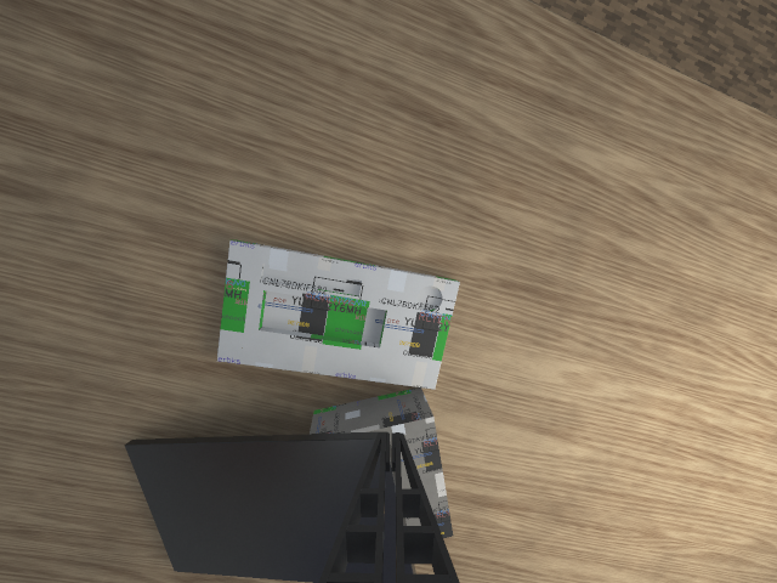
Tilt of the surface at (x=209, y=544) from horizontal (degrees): 17
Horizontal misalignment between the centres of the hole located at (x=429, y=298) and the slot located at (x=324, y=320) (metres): 0.098
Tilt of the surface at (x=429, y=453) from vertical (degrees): 90
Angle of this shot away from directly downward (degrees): 13
